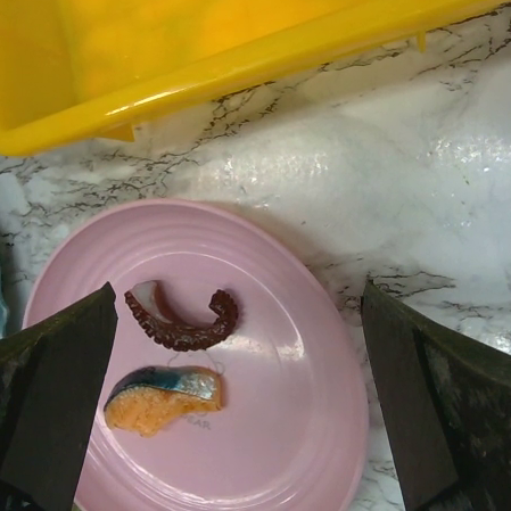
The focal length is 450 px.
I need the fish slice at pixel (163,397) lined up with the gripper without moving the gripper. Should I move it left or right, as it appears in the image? right
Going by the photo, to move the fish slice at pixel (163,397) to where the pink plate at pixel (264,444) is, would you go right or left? right
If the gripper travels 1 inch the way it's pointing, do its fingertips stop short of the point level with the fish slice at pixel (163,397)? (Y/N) N
